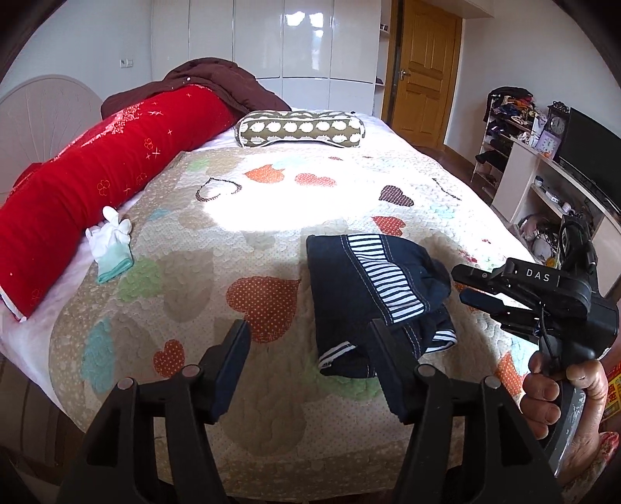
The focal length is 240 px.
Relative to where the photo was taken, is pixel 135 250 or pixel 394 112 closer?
pixel 135 250

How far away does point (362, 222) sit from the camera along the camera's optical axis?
389mm

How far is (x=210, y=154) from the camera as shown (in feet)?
2.030

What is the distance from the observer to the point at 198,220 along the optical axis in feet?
1.238

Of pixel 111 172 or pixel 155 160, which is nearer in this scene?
pixel 111 172

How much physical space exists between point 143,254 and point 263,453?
0.331 m

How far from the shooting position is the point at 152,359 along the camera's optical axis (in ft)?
0.660

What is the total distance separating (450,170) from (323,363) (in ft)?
8.932

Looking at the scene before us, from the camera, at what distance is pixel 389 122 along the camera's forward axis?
243.1cm

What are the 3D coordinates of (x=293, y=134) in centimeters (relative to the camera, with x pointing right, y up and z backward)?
(-4.7, 39.5, -66.9)

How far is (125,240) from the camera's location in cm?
32.5

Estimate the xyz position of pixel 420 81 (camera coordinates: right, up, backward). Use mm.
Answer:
(1319, 2134, -1996)

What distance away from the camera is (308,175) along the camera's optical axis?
1.663 feet

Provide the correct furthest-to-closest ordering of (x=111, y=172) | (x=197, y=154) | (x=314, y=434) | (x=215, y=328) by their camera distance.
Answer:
(x=197, y=154)
(x=111, y=172)
(x=215, y=328)
(x=314, y=434)

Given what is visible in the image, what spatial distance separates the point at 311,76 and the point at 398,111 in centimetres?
125.4

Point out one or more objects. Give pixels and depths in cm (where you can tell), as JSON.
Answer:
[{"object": "green patterned pillow", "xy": [301, 130], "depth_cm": 66.0}, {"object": "quilt", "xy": [248, 233], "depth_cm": 35.9}, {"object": "long red bolster", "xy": [97, 186]}, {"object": "white glove", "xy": [111, 244], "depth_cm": 30.5}, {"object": "brown blanket", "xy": [217, 83], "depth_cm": 68.5}, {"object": "pants", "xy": [365, 295], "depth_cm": 21.5}]

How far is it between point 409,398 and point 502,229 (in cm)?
53.0

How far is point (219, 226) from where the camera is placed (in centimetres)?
37.1
